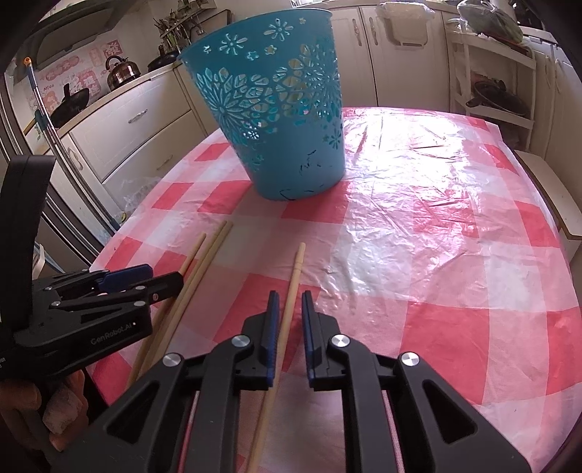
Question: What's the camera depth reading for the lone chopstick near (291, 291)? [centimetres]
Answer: 14.0 centimeters

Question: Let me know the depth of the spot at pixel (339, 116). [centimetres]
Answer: 16.4 centimeters

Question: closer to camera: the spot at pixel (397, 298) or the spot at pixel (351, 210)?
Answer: the spot at pixel (397, 298)

